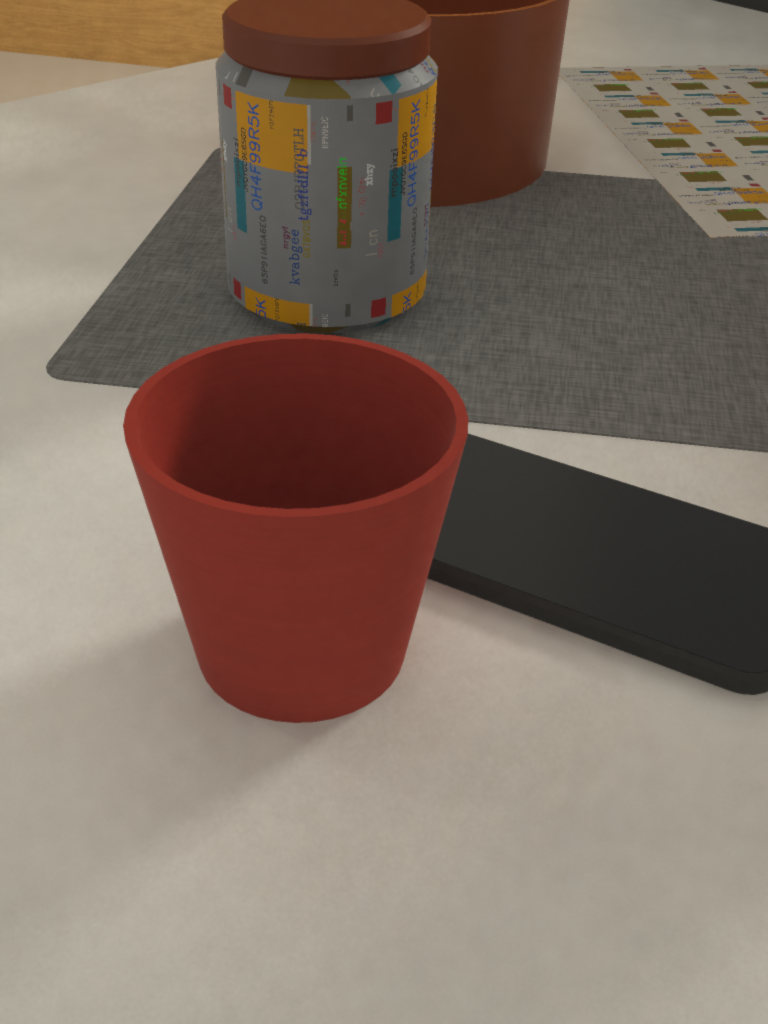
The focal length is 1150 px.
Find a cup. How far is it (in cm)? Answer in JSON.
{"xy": [302, 573], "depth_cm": 26.8}
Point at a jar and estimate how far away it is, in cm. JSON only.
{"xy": [326, 159], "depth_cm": 43.8}
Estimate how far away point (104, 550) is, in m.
0.37
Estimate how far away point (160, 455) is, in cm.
30.2
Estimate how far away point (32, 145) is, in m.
0.66
